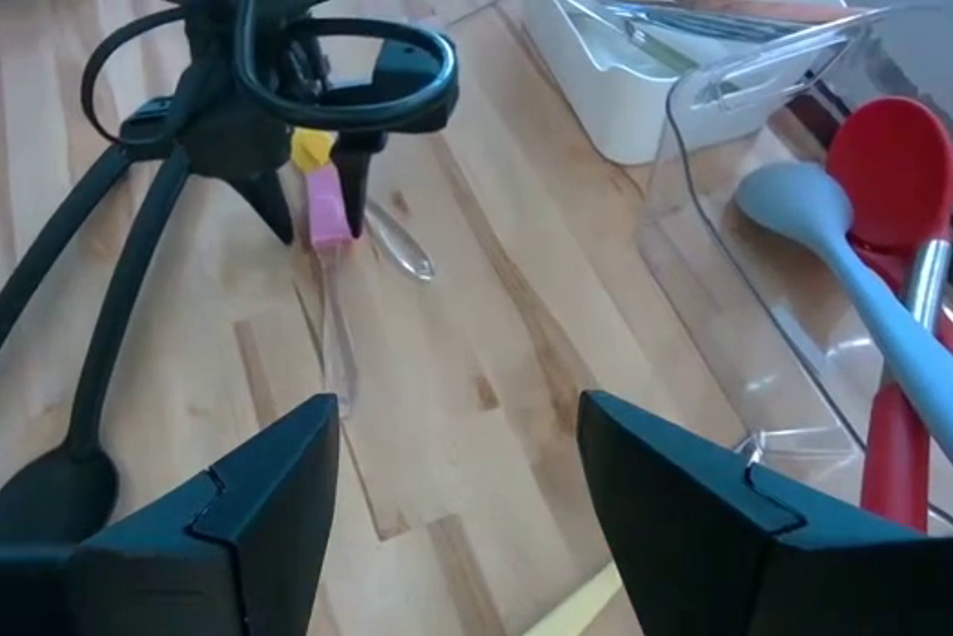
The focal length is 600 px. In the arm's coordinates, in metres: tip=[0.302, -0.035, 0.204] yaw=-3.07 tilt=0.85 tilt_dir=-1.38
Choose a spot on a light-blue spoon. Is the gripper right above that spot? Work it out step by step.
Light-blue spoon: pixel (791, 197)
Spot straight below the gripper: (489, 552)
Error right in the image ≈ 0.176 m
Error up in the image ≈ 0.176 m
Image right, in the arm's axes = (cos(yaw), sin(yaw)) = (cos(-3.07), sin(-3.07)) = (-0.997, -0.072)
Image up, in the arm's axes = (-sin(yaw), cos(yaw)) = (0.072, -0.997)
Move = error right × image right + error up × image up = 0.176 × (-0.997, -0.072) + 0.176 × (0.072, -0.997) = (-0.163, -0.188) m
New position = tip + move = (0.302, -0.035) + (-0.163, -0.188) = (0.139, -0.223) m
Length of the move = √((-0.163)² + (-0.188)²) = 0.249 m
Lined up (within 0.02 m)? 0.249 ≥ 0.02, so no
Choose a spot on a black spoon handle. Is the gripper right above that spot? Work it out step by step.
Black spoon handle: pixel (82, 443)
Spot straight below the gripper: (489, 552)
Error right in the image ≈ -0.223 m
Error up in the image ≈ 0.056 m
Image right, in the arm's axes = (cos(yaw), sin(yaw)) = (cos(-3.07), sin(-3.07)) = (-0.997, -0.072)
Image up, in the arm's axes = (-sin(yaw), cos(yaw)) = (0.072, -0.997)
Move = error right × image right + error up × image up = -0.223 × (-0.997, -0.072) + 0.056 × (0.072, -0.997) = (0.226, -0.040) m
New position = tip + move = (0.302, -0.035) + (0.226, -0.040) = (0.528, -0.075) m
Length of the move = √(0.226² + (-0.040)²) = 0.230 m
Lined up (within 0.02 m)? 0.230 ≥ 0.02, so no
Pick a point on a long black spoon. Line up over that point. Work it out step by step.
Long black spoon: pixel (50, 509)
Spot straight below the gripper: (489, 552)
Error right in the image ≈ -0.224 m
Error up in the image ≈ 0.019 m
Image right, in the arm's axes = (cos(yaw), sin(yaw)) = (cos(-3.07), sin(-3.07)) = (-0.997, -0.072)
Image up, in the arm's axes = (-sin(yaw), cos(yaw)) = (0.072, -0.997)
Move = error right × image right + error up × image up = -0.224 × (-0.997, -0.072) + 0.019 × (0.072, -0.997) = (0.225, -0.003) m
New position = tip + move = (0.302, -0.035) + (0.225, -0.003) = (0.527, -0.038) m
Length of the move = √(0.225² + (-0.003)²) = 0.225 m
Lined up to begin with (within 0.02 m)? 0.225 ≥ 0.02, so no
